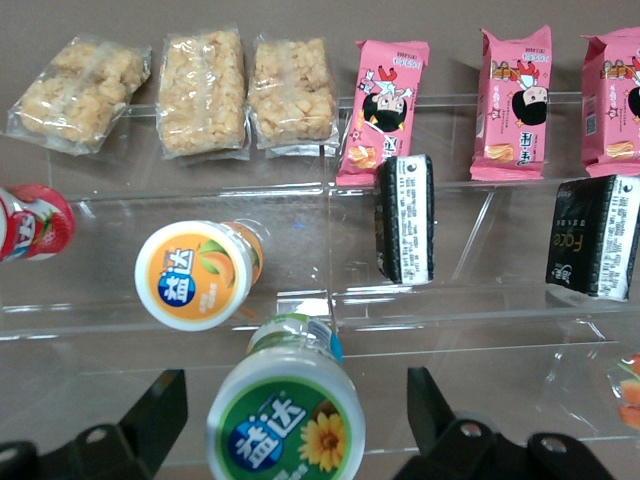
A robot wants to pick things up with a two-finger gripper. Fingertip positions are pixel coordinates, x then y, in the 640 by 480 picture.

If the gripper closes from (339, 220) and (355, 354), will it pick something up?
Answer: No

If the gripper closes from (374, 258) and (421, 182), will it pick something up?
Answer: No

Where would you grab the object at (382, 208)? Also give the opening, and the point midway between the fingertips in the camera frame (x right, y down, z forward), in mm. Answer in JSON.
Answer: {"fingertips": [[358, 222], [436, 218]], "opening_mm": 50, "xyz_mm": [47, -13, 246]}

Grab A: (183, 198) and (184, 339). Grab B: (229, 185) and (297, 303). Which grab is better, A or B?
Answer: A

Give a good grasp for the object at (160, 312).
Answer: [[179, 206], [235, 330]]

